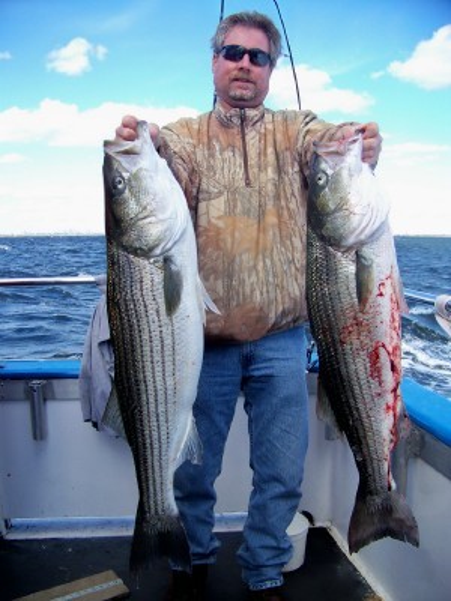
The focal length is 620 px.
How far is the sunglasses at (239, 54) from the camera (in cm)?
170.0
